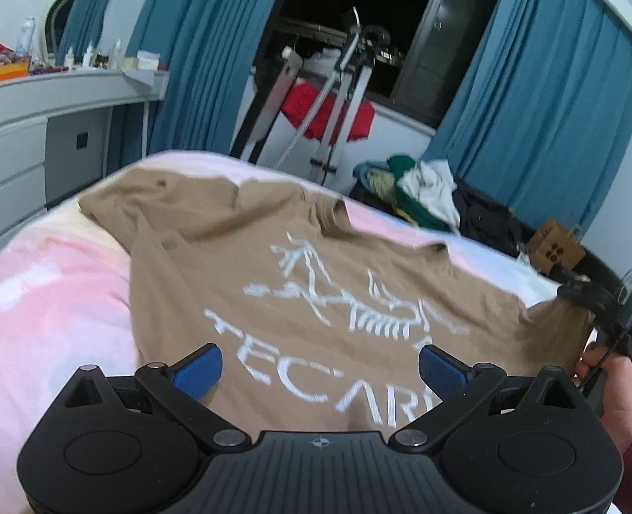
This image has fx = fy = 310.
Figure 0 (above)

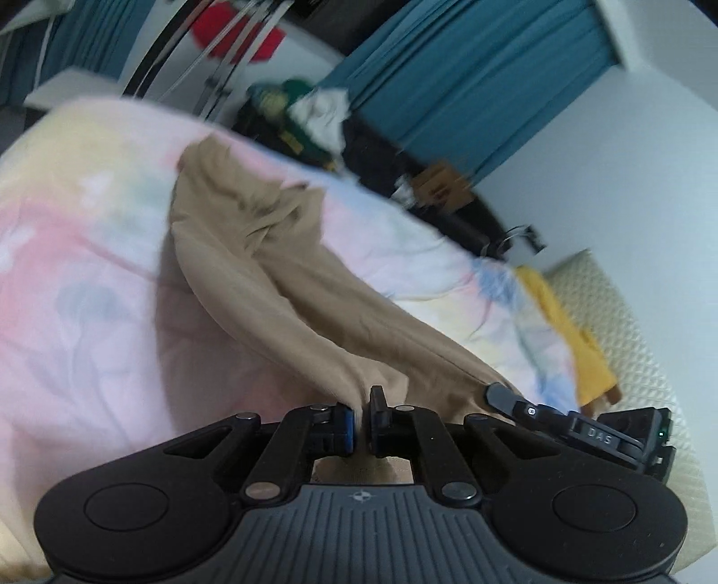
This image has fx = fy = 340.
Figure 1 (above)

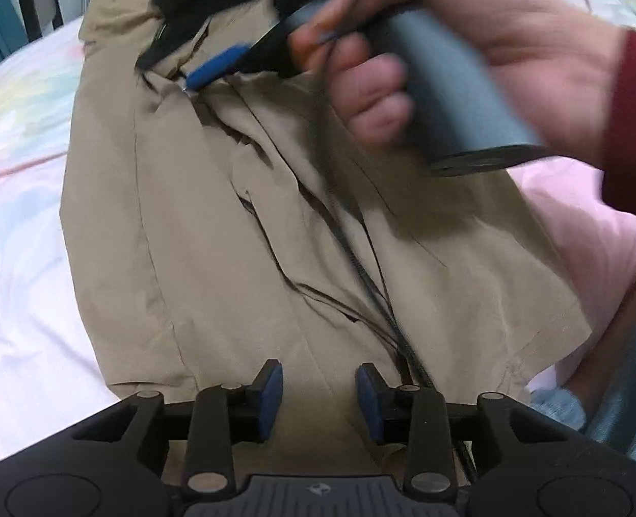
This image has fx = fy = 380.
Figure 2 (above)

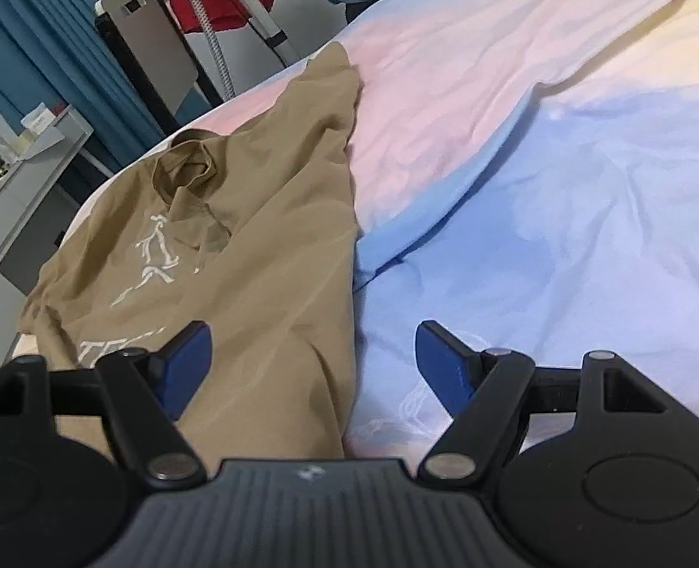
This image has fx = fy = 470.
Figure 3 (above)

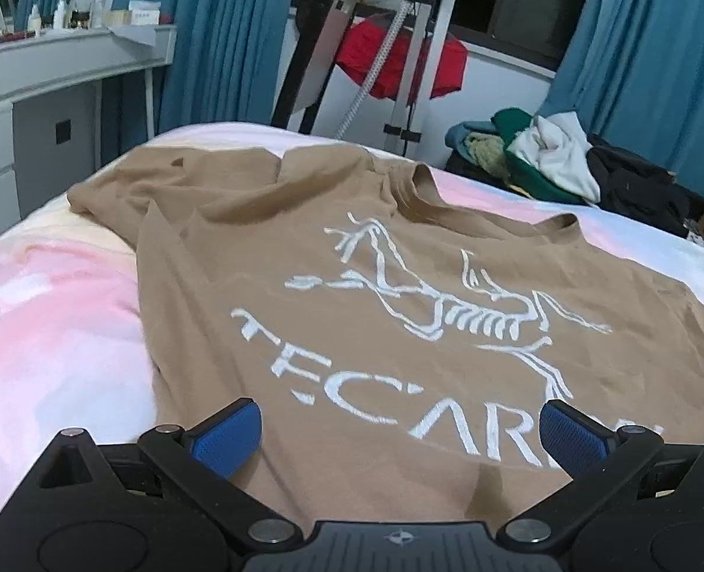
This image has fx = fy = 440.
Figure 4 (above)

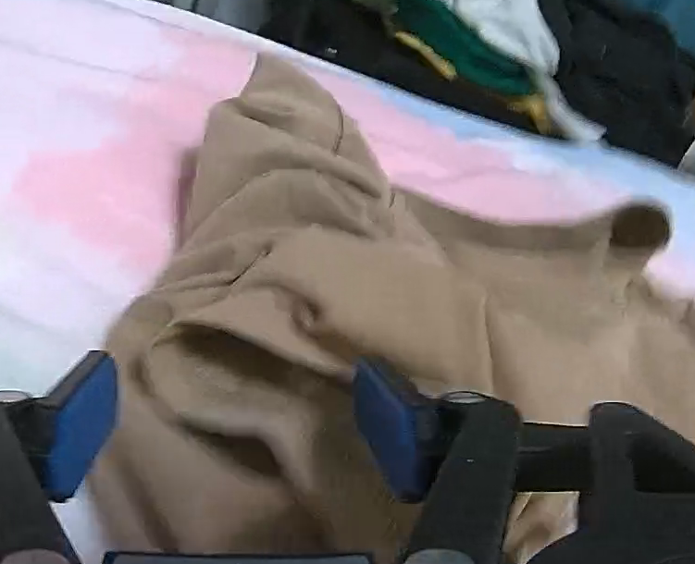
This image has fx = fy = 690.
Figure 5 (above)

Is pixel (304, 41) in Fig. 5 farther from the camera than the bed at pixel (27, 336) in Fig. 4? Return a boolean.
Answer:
true
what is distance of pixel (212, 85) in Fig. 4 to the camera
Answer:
1.58 m
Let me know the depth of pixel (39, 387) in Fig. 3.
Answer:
0.07 m
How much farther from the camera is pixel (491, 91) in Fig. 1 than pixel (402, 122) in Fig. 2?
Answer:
1.52 m
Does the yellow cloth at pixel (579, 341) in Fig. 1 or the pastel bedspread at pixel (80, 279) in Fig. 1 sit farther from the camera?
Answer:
the yellow cloth
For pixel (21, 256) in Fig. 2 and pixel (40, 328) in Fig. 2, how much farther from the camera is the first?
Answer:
0.03 m
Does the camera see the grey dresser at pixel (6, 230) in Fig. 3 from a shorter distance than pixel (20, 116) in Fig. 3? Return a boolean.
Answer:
true
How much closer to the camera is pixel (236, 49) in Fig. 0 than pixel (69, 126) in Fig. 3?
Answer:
0.24 m
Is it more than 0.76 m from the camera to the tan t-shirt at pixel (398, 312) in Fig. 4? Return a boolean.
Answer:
false
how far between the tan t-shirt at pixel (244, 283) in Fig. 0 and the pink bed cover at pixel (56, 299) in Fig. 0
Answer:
0.18 m
